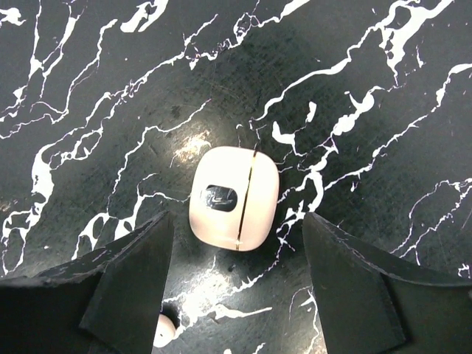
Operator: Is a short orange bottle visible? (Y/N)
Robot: N
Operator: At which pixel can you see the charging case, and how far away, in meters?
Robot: [236, 198], 0.15 m
